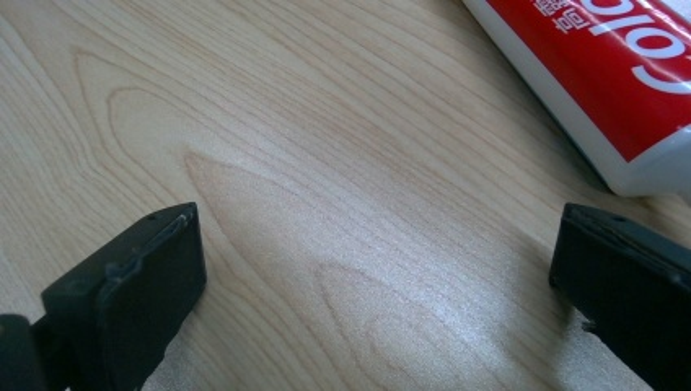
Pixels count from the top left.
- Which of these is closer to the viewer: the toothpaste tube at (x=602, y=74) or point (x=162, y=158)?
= toothpaste tube at (x=602, y=74)
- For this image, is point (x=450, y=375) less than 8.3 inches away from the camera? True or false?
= true
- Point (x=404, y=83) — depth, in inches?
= 5.0
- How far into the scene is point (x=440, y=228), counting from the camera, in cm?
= 10.3
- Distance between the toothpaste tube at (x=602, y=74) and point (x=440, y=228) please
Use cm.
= 5.8
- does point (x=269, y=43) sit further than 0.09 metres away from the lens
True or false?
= true
